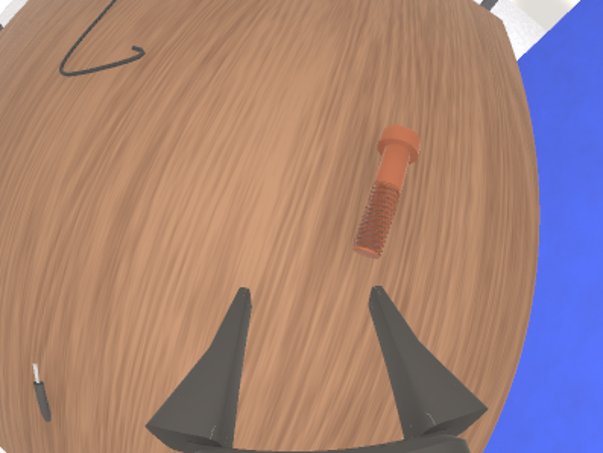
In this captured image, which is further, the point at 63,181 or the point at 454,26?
the point at 454,26

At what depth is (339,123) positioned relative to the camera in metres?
0.194

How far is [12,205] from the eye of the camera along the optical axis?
14.3 centimetres

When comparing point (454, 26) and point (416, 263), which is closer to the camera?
point (416, 263)

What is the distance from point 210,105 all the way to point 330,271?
15.1 centimetres

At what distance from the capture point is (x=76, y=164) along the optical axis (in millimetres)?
160

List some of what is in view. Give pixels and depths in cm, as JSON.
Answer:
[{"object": "bolt", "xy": [386, 189], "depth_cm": 16.4}]

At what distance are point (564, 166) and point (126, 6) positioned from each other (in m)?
0.624

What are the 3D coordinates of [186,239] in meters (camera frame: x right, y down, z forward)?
(-0.076, 0.009, 0.165)

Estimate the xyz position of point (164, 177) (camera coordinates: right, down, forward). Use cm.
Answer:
(-9.6, -3.4, 16.9)

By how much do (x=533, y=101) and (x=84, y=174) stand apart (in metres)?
0.647

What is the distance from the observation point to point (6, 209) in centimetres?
14.1

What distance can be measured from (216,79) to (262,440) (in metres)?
0.276

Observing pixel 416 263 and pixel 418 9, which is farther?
pixel 418 9

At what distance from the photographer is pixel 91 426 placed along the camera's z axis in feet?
0.413

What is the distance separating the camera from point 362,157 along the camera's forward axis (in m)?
0.191

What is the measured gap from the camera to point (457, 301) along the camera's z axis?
18.3 cm

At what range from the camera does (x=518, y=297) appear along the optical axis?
0.631 feet
